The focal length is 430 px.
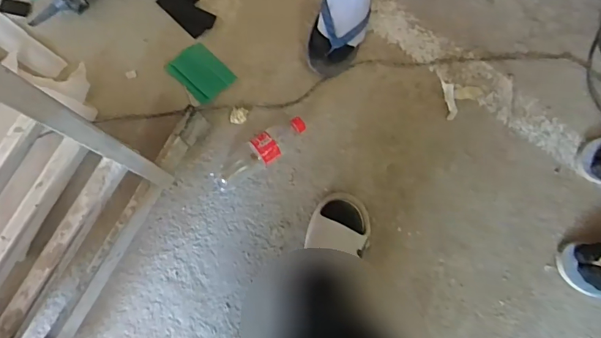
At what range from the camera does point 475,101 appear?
2.970ft

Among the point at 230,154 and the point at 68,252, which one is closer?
the point at 68,252

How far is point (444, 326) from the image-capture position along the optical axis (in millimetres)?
854

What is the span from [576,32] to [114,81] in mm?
972

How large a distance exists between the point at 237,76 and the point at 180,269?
369mm

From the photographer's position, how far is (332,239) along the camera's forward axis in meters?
0.81

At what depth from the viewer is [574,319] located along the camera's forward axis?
896 millimetres

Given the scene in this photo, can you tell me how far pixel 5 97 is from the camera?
0.30 m

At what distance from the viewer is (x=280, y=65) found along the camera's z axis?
32.90 inches

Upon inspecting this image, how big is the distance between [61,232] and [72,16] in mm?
445

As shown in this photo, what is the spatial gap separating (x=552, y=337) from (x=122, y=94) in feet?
3.06

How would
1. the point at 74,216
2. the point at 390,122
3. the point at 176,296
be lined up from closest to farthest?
the point at 74,216 → the point at 176,296 → the point at 390,122

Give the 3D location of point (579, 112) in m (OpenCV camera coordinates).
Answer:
(0.570, -0.117, 0.943)

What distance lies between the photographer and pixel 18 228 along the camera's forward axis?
1.755 feet

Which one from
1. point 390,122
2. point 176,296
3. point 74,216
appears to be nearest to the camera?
point 74,216

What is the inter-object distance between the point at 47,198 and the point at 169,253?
0.857 ft

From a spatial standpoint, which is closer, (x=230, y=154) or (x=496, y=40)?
(x=230, y=154)

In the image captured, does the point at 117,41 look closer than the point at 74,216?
No

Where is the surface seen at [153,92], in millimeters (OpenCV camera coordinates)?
(-270, -141, 769)

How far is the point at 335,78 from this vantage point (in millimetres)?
844

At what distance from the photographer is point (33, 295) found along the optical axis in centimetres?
51.7

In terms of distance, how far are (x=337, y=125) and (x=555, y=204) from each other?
464 mm

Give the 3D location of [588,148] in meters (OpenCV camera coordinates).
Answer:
(0.581, -0.043, 0.937)
